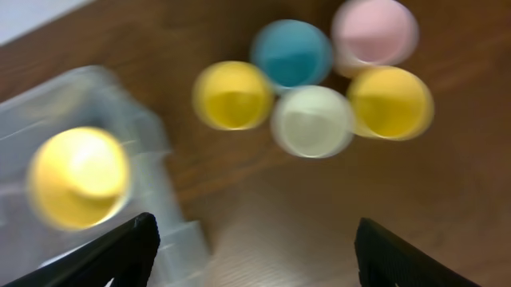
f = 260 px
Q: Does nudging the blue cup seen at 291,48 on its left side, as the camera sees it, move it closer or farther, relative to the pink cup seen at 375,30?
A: closer
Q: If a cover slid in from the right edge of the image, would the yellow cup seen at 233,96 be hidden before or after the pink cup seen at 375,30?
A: after
